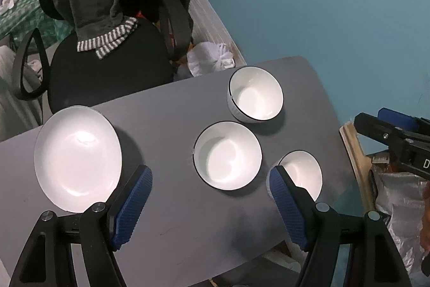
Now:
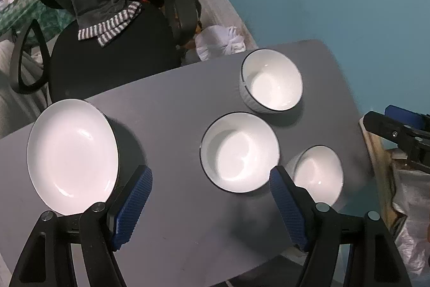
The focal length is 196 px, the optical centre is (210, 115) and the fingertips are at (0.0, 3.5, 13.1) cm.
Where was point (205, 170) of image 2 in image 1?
[198, 172]
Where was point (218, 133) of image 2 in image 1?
[209, 140]
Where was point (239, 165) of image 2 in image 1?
[228, 168]
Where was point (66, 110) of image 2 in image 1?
[74, 115]
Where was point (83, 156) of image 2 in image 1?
[89, 158]
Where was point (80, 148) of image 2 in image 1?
[86, 151]
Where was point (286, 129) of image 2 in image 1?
[269, 137]
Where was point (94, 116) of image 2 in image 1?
[100, 122]
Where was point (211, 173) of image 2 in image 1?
[203, 175]
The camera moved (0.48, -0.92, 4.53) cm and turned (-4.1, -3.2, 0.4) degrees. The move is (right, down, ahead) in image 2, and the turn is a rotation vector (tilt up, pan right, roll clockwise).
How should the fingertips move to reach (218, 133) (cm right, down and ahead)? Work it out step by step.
In image 1: (209, 140)
Lens distortion: small
Without the rotation = (209, 140) rotated by (4.1, 3.2, -0.4) degrees = (220, 126)
Shift in y = 126 − 133 = -7 px, too small to triangulate
Estimated depth ≈ 30.4 cm
Right of the camera ≈ 1.4 cm
Down from the camera ≈ 2.9 cm
From the fingertips = (right, down, depth) − fingertips = (1.4, 2.9, 30.4) − (0.0, 3.5, 13.1) = (1.4, -0.6, 17.3) cm
Would closing now pinch that exact spot? no
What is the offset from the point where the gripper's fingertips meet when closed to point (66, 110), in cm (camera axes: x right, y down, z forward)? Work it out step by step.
In image 1: (74, 115)
Lens distortion: too large to triangulate
Estimated depth ≈ 24.9 cm
Right of the camera ≈ -22.7 cm
Down from the camera ≈ -0.8 cm
From the fingertips = (right, down, depth) − fingertips = (-22.7, -0.8, 24.9) − (0.0, 3.5, 13.1) = (-22.7, -4.3, 11.8) cm
Would closing now pinch that exact spot? no
